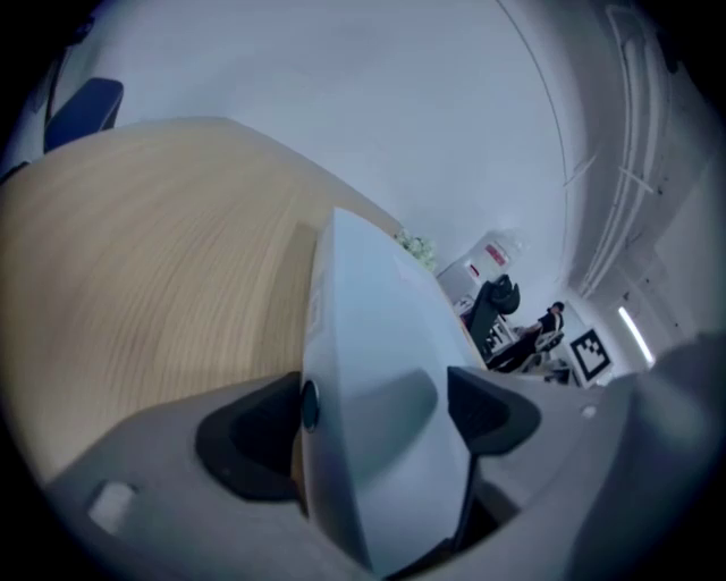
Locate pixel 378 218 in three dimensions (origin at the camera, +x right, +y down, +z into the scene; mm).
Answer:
(32, -299, 706)

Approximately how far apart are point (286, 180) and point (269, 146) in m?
0.294

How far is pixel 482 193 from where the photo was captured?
3.039 feet

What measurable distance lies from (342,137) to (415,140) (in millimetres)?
350

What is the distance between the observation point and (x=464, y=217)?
1035 millimetres

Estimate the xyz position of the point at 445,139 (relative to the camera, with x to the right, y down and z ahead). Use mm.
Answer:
(376, -756, 665)

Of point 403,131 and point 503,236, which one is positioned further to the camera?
point 503,236

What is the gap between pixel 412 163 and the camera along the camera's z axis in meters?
0.741

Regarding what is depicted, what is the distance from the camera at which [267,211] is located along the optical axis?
0.259 m

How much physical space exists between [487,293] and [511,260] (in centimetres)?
62.7

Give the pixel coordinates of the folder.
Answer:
(373, 330)

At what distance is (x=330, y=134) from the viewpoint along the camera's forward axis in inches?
22.74

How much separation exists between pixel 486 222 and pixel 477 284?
474 millimetres

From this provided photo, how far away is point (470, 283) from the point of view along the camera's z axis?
1236 mm

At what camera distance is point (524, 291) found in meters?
2.245

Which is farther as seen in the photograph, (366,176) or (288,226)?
(366,176)

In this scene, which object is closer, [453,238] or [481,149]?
[481,149]

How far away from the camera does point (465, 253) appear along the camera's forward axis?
129.0cm
